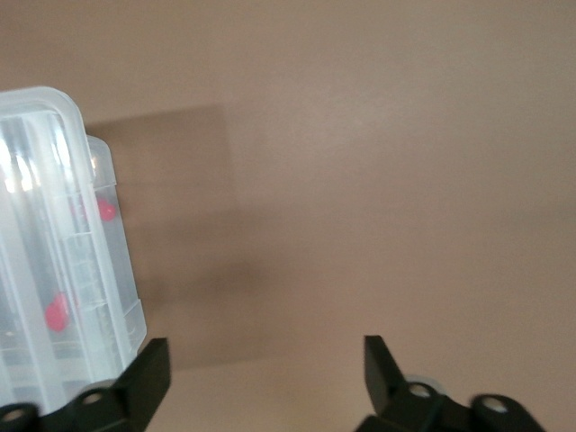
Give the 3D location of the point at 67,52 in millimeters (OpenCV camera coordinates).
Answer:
(-326, -242, 505)

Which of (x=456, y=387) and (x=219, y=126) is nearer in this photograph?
(x=219, y=126)

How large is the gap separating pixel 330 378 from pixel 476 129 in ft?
1.521

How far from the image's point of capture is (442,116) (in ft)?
1.695

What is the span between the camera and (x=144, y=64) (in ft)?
1.665

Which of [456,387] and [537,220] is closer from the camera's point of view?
[537,220]

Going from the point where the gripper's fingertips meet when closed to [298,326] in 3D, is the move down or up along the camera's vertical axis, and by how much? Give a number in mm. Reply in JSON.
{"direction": "down", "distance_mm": 120}

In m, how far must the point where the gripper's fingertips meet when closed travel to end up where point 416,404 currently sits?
0.080

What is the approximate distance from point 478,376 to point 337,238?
1.130ft

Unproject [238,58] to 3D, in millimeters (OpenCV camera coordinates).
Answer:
(-76, -231, 505)

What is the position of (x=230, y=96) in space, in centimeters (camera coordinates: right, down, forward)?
(-8.8, -17.9, 51.5)

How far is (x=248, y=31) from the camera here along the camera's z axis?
1.636 ft

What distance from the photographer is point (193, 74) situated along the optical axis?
0.510 m

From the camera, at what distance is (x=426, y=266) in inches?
21.88

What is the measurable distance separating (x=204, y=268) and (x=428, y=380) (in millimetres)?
423

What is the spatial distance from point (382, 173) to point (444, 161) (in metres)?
0.094

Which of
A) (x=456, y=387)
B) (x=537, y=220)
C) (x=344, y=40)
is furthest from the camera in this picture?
(x=456, y=387)

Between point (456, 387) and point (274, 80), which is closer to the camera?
point (274, 80)

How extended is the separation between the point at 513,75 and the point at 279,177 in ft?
1.233

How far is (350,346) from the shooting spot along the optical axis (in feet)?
1.902

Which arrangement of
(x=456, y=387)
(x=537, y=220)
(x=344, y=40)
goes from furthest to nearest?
1. (x=456, y=387)
2. (x=537, y=220)
3. (x=344, y=40)

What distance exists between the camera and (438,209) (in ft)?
1.772

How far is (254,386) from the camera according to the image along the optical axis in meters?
0.594

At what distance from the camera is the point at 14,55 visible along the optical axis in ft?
1.662

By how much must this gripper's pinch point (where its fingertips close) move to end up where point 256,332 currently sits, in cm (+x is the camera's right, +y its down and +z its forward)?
(-4.5, 13.1, 41.4)

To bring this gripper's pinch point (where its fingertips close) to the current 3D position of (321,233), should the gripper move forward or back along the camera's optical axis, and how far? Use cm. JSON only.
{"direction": "forward", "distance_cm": 38.4}

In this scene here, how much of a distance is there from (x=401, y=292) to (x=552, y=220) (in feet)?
0.853
